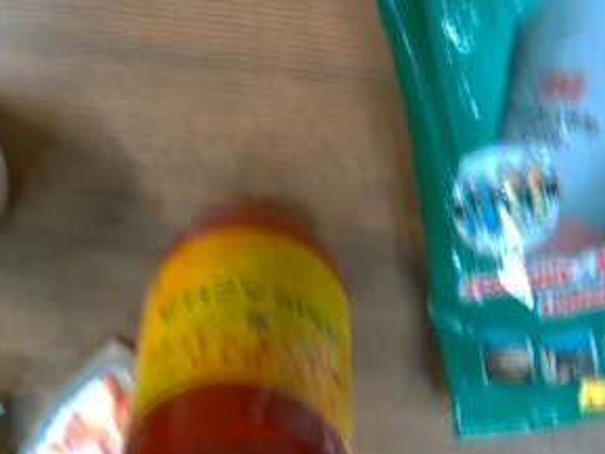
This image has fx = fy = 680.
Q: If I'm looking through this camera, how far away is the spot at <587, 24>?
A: 21.0 centimetres
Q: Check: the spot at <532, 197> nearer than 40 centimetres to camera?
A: yes
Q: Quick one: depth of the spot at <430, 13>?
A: 21.0 centimetres
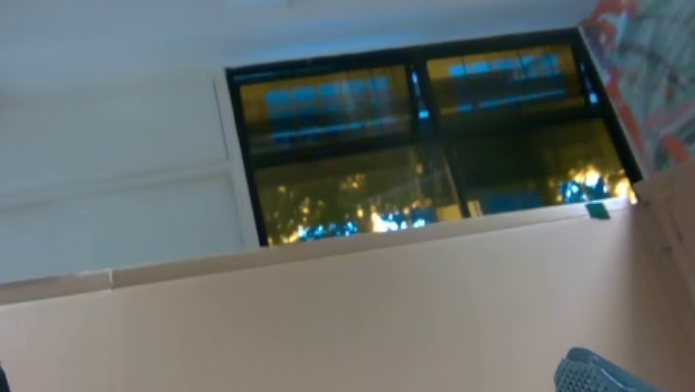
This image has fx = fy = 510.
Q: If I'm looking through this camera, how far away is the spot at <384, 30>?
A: 285.8 centimetres
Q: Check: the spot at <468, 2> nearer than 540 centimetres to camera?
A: yes
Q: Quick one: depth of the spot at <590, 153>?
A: 309.6 centimetres
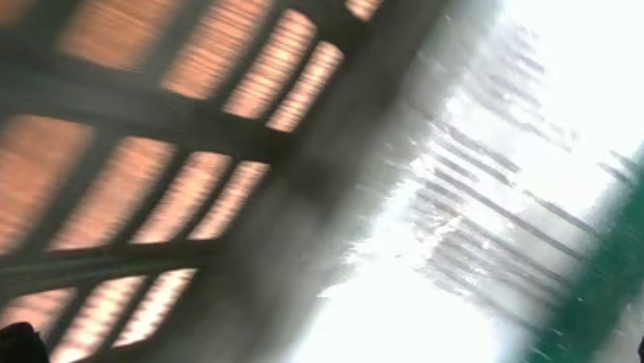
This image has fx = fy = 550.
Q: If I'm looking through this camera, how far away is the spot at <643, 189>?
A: 15.1 centimetres
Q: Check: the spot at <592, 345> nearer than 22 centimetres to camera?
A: yes
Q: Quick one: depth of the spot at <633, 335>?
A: 15.2 centimetres
